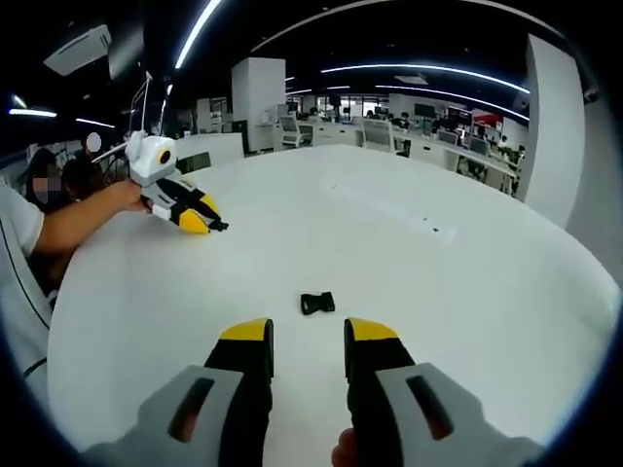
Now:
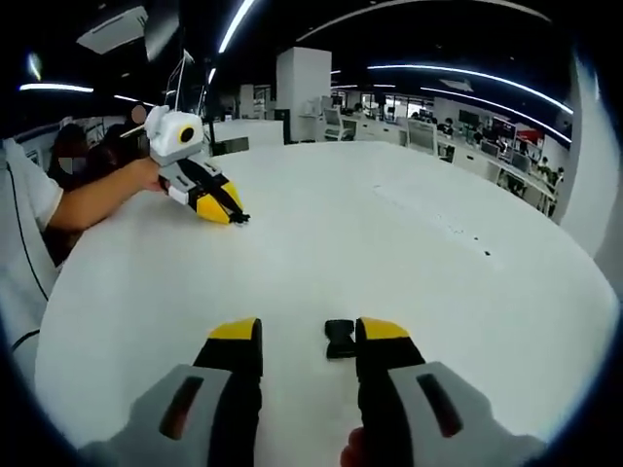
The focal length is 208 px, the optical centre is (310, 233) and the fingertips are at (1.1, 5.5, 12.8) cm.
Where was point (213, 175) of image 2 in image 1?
[191, 190]
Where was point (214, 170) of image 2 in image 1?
[190, 186]
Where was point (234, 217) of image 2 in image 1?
[213, 226]
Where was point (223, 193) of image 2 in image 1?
[203, 205]
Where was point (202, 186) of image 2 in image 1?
[182, 201]
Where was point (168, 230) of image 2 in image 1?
[153, 245]
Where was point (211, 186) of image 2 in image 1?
[190, 200]
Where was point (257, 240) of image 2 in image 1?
[235, 247]
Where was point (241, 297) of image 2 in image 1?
[228, 301]
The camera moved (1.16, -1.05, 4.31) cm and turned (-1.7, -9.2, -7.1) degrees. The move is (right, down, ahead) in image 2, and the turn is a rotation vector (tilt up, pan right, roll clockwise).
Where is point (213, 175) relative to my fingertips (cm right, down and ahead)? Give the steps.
Match in image 1: (191, 190)
Lens distortion: too large to triangulate
Estimated depth ≈ 26.9 cm
Right of the camera ≈ -13.9 cm
Down from the camera ≈ -8.3 cm
Offset = (right, down, depth) − fingertips = (-13.9, -8.3, 26.9) − (1.1, 5.5, 12.8) = (-15.0, -13.8, 14.1) cm
Between the fingers? no
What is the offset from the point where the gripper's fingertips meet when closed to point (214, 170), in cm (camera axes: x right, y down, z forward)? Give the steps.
Match in image 1: (190, 186)
Lens distortion: too large to triangulate
Estimated depth ≈ 27.9 cm
Right of the camera ≈ -14.4 cm
Down from the camera ≈ -9.4 cm
Offset = (right, down, depth) − fingertips = (-14.4, -9.4, 27.9) − (1.1, 5.5, 12.8) = (-15.5, -14.9, 15.1) cm
Between the fingers? no
